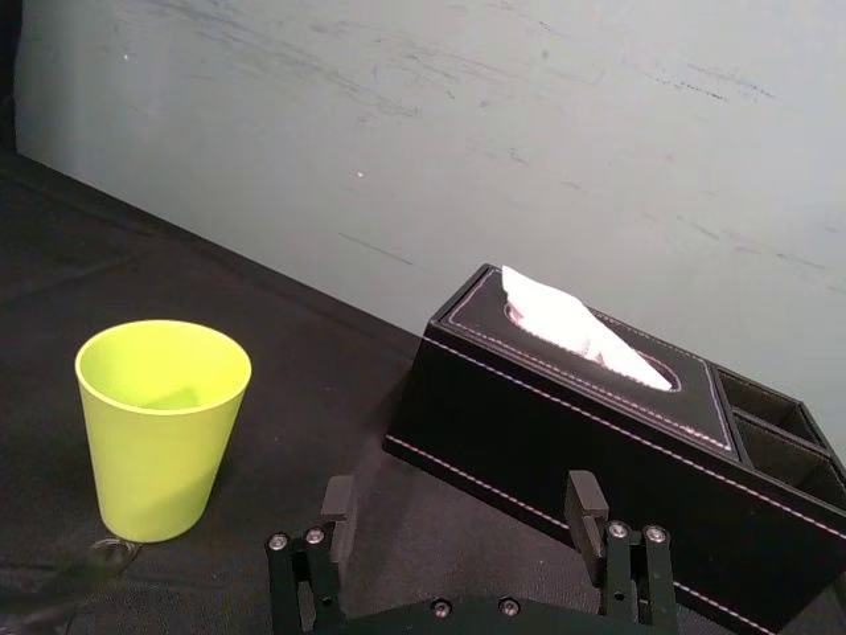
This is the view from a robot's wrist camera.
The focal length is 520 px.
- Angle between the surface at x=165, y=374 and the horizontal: 84 degrees
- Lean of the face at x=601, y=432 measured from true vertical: 0 degrees
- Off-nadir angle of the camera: 63 degrees
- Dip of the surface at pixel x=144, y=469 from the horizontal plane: 84 degrees
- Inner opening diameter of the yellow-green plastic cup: 58 millimeters
